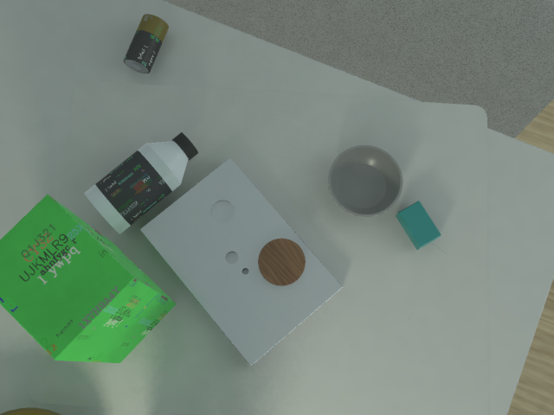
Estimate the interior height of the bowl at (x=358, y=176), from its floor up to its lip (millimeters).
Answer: roughly 23 millimeters
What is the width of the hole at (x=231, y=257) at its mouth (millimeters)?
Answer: roughly 14 millimeters
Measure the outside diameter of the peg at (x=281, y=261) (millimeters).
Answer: roughly 51 millimeters
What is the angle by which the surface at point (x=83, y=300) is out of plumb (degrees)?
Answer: roughly 90°
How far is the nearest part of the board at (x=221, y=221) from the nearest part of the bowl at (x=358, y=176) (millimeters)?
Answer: roughly 55 millimeters
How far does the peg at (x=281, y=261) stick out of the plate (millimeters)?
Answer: roughly 6 millimeters
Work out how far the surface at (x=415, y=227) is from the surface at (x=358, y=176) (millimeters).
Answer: roughly 87 millimeters
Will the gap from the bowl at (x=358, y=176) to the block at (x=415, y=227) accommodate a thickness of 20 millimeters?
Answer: no
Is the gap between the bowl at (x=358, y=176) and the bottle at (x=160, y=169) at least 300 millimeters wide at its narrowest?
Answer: no
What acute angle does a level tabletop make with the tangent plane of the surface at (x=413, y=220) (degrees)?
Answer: roughly 0°
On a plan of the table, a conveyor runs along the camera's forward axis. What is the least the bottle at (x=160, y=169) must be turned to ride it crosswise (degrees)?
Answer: roughly 41°
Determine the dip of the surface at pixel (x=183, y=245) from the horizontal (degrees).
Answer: roughly 0°
